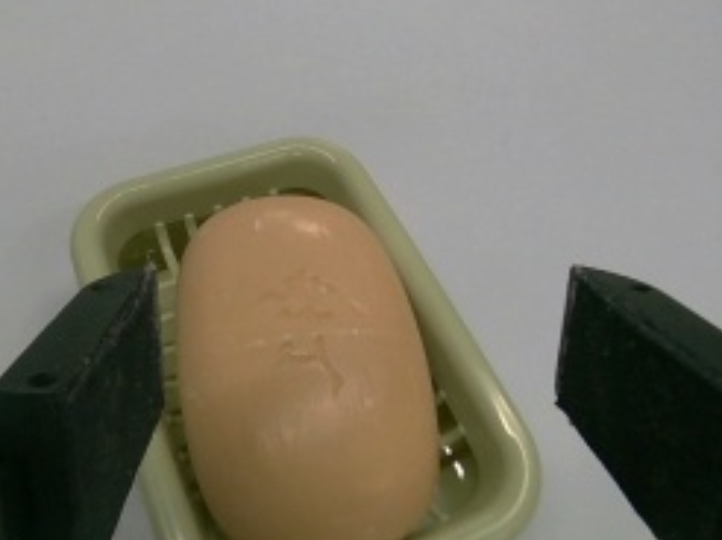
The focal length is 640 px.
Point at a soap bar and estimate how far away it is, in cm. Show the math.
Pixel: (309, 403)
Opposite edges: (183, 397), (427, 361)
Apparent span = sqrt((427 - 183)**2 + (397 - 361)**2) = 247 px
Actual span ~ 5.4 cm
Distance from the camera = focal length * actual span / apparent span = 640 * 5.4 / 247 = 14.0 cm
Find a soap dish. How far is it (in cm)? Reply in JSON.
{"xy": [139, 221], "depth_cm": 17.8}
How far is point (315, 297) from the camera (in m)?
0.141
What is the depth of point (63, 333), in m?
0.079
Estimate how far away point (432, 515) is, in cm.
14.4
